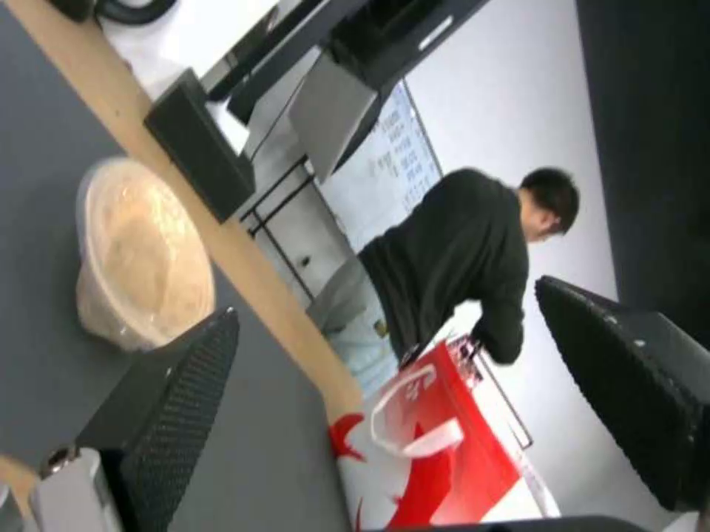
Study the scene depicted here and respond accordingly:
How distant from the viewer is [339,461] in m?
0.695

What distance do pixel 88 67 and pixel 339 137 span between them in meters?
1.305

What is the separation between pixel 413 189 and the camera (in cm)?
311.2

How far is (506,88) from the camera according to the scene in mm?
3116

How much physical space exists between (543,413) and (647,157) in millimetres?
2117

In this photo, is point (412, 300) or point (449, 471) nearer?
point (449, 471)

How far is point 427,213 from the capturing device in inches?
51.87

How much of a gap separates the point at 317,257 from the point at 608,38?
290.0cm

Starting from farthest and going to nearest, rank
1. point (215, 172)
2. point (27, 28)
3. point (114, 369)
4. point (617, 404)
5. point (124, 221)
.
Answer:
1. point (215, 172)
2. point (27, 28)
3. point (124, 221)
4. point (114, 369)
5. point (617, 404)

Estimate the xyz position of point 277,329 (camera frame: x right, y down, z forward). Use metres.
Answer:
(-0.161, 0.092, 0.765)

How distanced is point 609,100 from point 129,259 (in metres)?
3.915

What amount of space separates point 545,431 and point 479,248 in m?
3.436

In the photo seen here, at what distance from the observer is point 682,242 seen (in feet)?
11.109

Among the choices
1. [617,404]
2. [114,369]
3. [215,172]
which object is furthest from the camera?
[215,172]

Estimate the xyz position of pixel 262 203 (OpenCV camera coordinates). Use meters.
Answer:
(-0.782, -0.435, 3.101)

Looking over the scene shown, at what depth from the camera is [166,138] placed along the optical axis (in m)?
0.653

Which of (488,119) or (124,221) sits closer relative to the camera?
(124,221)

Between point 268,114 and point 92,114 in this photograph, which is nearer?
point 92,114

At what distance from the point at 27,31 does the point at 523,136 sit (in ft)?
11.315

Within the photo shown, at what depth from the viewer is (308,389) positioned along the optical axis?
75.4cm

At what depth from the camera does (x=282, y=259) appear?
3.341m

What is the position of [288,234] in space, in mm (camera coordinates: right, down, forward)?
(-595, -250, 3303)

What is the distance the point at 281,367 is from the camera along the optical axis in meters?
0.679
